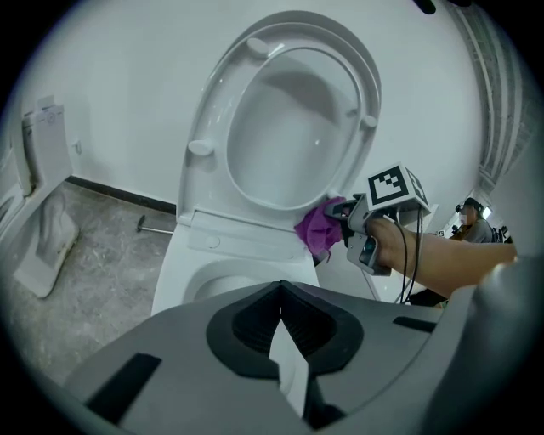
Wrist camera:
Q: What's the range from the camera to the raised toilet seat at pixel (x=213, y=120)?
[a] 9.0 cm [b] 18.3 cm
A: [b]
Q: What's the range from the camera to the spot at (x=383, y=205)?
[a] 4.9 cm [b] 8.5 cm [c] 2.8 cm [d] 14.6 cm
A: [d]
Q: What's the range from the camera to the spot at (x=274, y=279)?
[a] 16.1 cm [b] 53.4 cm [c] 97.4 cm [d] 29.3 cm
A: [d]
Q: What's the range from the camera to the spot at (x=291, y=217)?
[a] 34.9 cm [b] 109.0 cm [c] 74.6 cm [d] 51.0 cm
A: [a]
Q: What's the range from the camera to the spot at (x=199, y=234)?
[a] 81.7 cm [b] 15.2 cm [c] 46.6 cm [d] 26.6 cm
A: [d]
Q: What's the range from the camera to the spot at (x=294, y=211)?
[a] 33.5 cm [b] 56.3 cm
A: [a]
